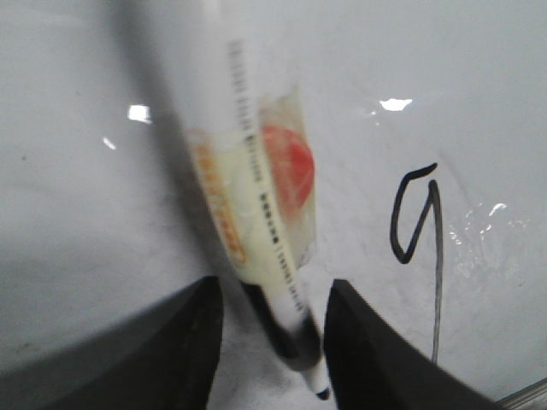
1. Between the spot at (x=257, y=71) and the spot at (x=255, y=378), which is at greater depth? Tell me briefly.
My answer is the spot at (x=255, y=378).
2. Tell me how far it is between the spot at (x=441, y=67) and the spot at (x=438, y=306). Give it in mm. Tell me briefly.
roughly 97mm
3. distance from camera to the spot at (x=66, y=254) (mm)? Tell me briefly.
Estimated at 110mm.
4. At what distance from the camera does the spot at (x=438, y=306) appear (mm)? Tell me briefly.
It's about 177mm away.
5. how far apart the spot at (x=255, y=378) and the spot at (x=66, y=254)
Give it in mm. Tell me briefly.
roughly 79mm
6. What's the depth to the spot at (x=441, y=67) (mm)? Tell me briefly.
Somewhere near 143mm.
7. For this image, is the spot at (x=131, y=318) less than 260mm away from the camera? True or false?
True
